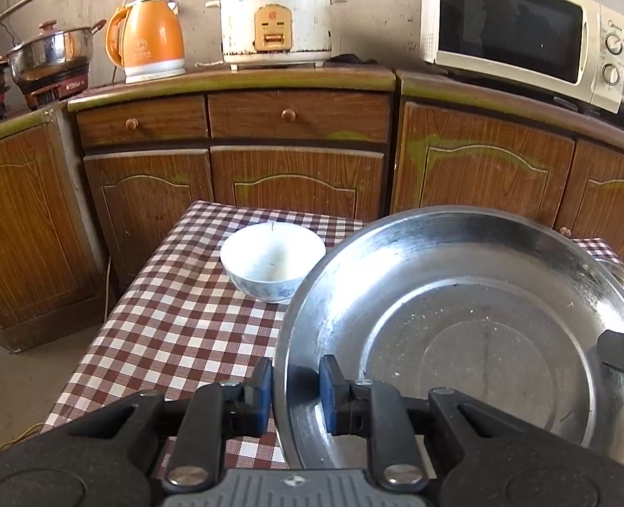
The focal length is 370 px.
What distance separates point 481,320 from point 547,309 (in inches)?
1.82

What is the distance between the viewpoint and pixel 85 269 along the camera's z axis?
3.021 ft

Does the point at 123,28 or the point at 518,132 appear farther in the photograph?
the point at 123,28

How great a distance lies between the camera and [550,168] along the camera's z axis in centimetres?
62.2

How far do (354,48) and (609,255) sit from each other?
900mm

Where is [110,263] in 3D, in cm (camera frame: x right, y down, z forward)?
(-60.5, 2.0, 98.2)

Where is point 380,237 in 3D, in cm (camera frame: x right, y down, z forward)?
(3.8, -0.9, 20.2)

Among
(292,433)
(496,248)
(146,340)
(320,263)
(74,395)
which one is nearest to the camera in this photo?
(292,433)

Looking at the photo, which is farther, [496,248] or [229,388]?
[496,248]

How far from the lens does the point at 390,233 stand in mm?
204

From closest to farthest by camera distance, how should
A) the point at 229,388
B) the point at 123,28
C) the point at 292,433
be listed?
the point at 229,388 → the point at 292,433 → the point at 123,28

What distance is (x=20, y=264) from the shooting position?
0.78m

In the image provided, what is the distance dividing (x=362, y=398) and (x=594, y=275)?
17.6cm

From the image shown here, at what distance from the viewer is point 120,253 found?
37.28 inches

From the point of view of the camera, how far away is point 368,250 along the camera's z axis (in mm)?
200

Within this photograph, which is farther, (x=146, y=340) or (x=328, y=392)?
(x=146, y=340)

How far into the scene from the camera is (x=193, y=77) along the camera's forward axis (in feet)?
2.20

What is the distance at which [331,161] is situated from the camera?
72.8 centimetres

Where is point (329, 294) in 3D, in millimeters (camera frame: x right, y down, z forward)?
(9, 20, 184)

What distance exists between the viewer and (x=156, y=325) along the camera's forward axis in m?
0.42

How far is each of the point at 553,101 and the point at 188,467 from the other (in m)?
0.91

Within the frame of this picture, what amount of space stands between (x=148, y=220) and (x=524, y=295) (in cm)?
87.0

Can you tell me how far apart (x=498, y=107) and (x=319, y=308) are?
2.019 ft
